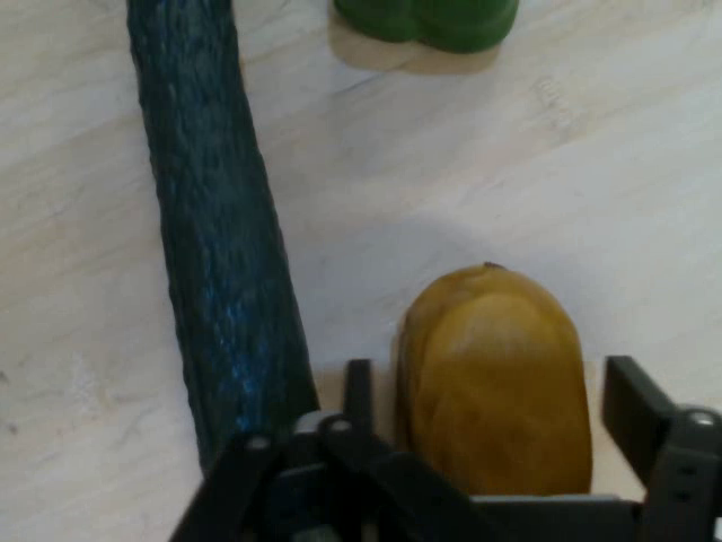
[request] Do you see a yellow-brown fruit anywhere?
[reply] Yes
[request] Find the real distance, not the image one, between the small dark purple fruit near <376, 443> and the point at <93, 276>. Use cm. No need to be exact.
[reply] Not visible
